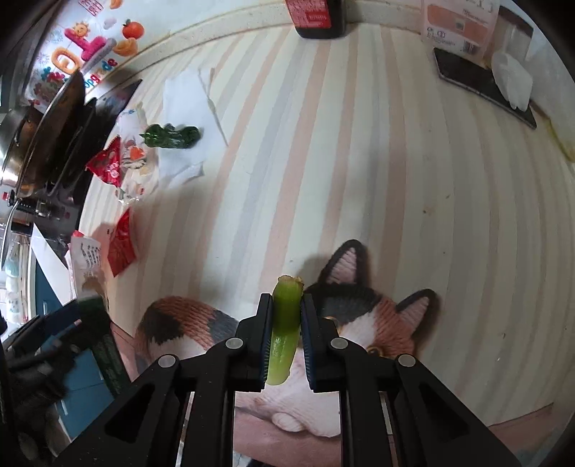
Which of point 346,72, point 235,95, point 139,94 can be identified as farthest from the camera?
point 139,94

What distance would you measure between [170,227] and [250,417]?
0.19 m

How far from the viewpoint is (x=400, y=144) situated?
15.1 cm

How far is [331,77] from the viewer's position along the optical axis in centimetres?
17.7

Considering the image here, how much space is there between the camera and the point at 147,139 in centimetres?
20.2

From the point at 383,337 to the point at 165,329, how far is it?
0.631 ft

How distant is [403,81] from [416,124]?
0.202ft

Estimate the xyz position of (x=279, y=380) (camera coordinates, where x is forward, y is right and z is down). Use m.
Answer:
(0.124, -0.004, 0.089)

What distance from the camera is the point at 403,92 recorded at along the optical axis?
0.15 m

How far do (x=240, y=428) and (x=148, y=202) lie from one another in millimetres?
248

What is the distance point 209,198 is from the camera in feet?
0.61

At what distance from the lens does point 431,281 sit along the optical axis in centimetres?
13.3

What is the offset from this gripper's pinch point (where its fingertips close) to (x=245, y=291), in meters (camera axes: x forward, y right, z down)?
(0.035, -0.032, 0.000)

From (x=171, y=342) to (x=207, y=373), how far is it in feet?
0.50

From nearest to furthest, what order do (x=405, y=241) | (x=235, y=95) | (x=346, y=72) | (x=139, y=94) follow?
(x=405, y=241) → (x=346, y=72) → (x=235, y=95) → (x=139, y=94)

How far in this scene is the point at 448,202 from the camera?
0.14 metres

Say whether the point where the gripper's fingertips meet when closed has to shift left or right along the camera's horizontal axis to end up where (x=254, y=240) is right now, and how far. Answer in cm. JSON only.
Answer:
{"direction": "left", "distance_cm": 2.5}

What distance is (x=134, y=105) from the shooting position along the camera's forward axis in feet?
0.88

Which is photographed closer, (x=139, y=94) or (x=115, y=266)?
(x=115, y=266)

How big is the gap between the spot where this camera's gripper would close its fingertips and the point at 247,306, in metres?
0.05

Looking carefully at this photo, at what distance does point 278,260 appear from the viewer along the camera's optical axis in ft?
0.54

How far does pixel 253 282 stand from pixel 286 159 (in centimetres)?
10.3

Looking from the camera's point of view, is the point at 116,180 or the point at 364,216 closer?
the point at 364,216

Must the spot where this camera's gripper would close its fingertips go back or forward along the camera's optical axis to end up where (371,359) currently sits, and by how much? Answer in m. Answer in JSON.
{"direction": "back", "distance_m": 0.059}

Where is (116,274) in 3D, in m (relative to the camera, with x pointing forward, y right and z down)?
(0.204, -0.200, 0.036)

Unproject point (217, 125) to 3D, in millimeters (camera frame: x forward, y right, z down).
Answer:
(201, -72, -124)

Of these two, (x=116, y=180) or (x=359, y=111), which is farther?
(x=116, y=180)
